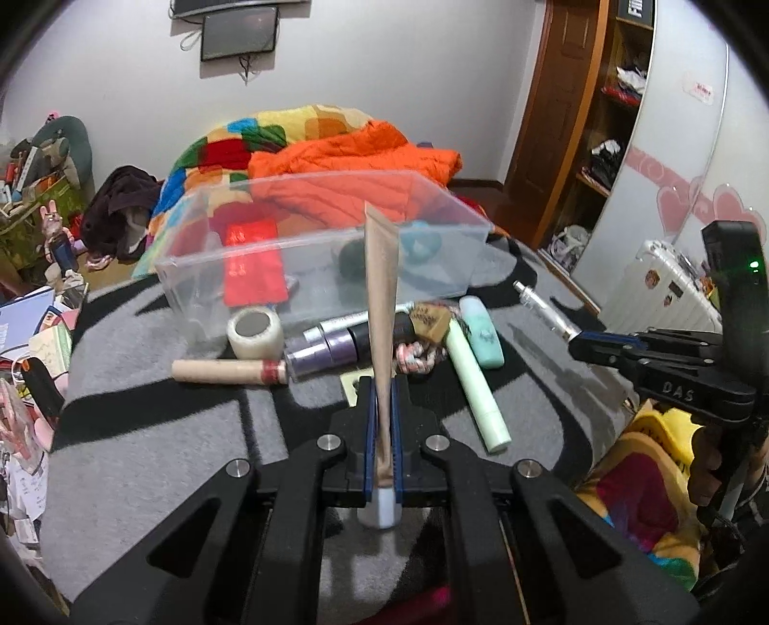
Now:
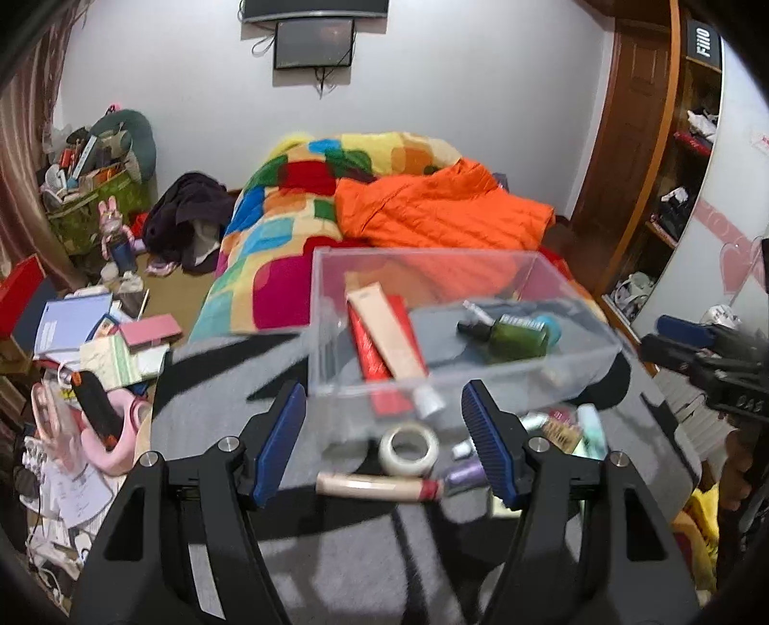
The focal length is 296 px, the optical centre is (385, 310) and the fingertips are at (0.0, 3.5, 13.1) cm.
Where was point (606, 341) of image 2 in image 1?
[471, 220]
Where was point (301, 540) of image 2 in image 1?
[154, 429]
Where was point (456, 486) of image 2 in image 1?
[302, 366]
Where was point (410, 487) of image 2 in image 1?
[253, 366]
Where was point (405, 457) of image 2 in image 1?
[246, 334]
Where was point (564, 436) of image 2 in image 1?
[430, 316]
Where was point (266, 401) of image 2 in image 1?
[149, 313]
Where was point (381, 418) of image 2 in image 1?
[235, 309]
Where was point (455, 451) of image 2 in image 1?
[306, 337]
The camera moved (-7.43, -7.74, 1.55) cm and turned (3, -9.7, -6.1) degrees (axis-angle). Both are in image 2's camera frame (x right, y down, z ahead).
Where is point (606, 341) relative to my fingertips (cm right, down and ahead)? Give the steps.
Same point in image 1: (471, 220)
Lens distortion: too large to triangulate
Depth by eye ≈ 21.5 cm
Right of the camera ≈ 20.3 cm
Down from the camera ≈ 2.8 cm
Offset = (right, down, depth) - fingertips = (20.3, 2.8, 21.5) - (0.0, 3.5, 13.1) = (20.3, -0.7, 8.4) cm
Between the fingers? no
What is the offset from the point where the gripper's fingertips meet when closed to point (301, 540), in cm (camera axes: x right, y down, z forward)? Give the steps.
Same point in image 1: (154, 429)
Lens distortion: too large to triangulate
Depth by eye ≈ 13.9 cm
Right of the camera ≈ -5.3 cm
Down from the camera ≈ 14.5 cm
Offset = (right, down, depth) - fingertips = (-5.3, 14.5, 13.9) - (0.0, 3.5, 13.1) = (-5.3, 11.0, 0.8) cm
Between the fingers? no
